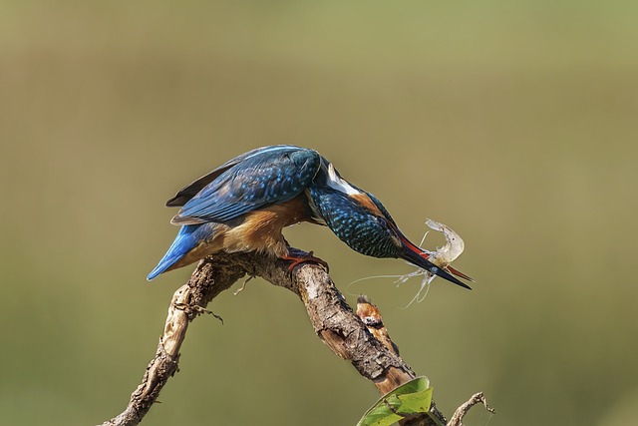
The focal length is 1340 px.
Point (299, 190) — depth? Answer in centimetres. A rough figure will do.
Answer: 58
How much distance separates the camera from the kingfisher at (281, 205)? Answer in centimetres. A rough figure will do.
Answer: 59
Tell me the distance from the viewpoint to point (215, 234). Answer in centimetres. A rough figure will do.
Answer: 58
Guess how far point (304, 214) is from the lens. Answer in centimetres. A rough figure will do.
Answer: 60
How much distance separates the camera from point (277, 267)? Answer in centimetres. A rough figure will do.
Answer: 58
